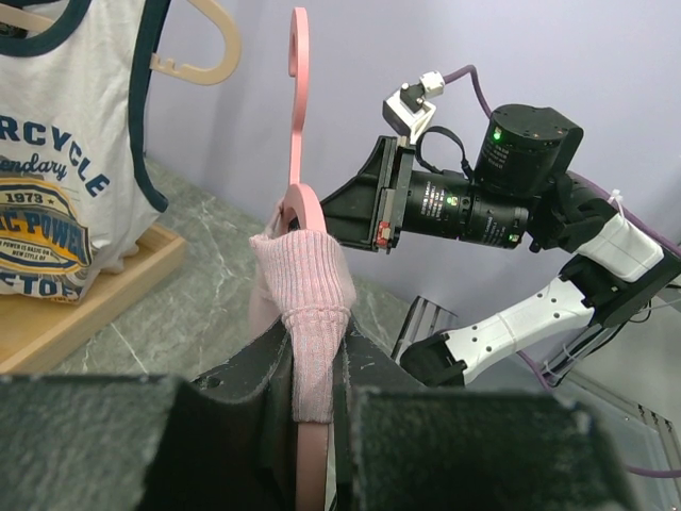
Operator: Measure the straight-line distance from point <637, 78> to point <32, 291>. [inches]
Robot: Roughly 34.4 inches.
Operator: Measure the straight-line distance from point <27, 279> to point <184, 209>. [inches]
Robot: Roughly 14.2 inches.
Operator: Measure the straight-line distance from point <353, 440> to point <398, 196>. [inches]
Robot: Roughly 12.9 inches.
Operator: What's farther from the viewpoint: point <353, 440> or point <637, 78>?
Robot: Point <637, 78>.
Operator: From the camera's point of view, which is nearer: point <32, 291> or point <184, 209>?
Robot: Point <32, 291>.
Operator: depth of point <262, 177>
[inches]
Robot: Roughly 35.1 inches.
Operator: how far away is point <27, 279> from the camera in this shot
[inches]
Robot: Roughly 20.3 inches.
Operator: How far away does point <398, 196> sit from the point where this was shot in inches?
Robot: Roughly 13.7 inches.
